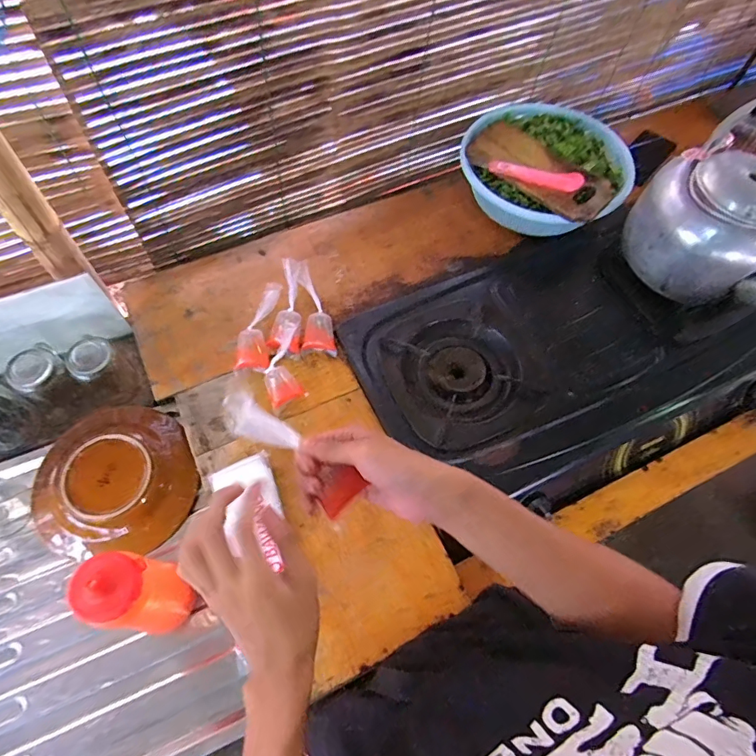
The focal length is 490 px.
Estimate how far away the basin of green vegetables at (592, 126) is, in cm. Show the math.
Edges: (460, 168), (635, 168)
Actual size ≈ 29.8 cm
Size in the image = 635 - 460 = 175 px
Distance = focal length × actual size / size in the image = 490 × 29.8 / 175 = 83.4 cm
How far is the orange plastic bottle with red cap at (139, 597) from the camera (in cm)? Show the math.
Edges: (67, 584), (197, 600)
Actual size ≈ 13.6 cm
Size in the image = √((197 - 67)² + (600 - 584)²) = 131 px
Distance = focal length × actual size / size in the image = 490 × 13.6 / 131 = 50.9 cm
